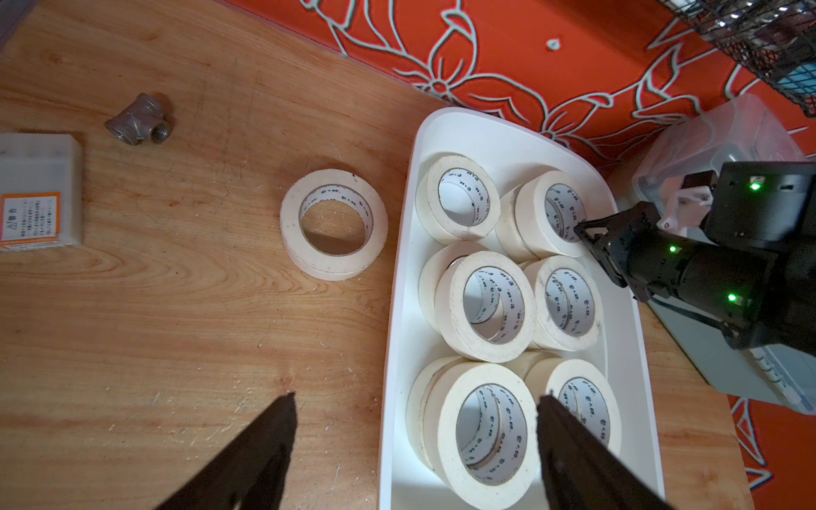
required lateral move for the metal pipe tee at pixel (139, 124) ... left
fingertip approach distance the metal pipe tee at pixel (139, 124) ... 240 mm
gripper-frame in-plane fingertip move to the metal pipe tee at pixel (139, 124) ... left: 269 mm and up: 62 mm
